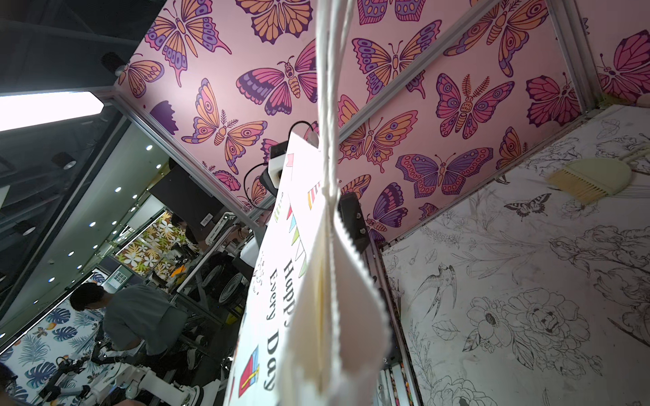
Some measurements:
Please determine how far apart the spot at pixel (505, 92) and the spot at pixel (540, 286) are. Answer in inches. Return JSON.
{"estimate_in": 19.7}
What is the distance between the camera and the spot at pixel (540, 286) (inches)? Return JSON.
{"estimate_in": 17.2}
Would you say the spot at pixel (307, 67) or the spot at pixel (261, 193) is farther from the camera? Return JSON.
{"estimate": "spot at pixel (261, 193)"}
